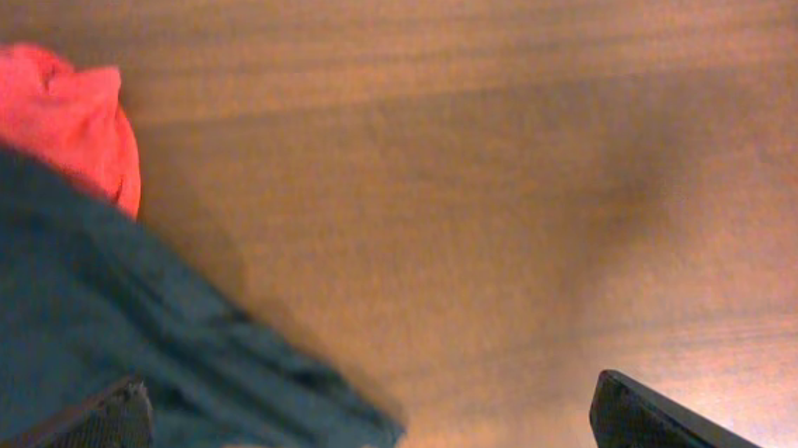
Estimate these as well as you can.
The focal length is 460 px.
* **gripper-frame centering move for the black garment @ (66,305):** 8.6 in left / 4.4 in down.
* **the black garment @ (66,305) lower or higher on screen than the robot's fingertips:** Higher.
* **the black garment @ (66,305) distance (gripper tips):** 12.3 in.
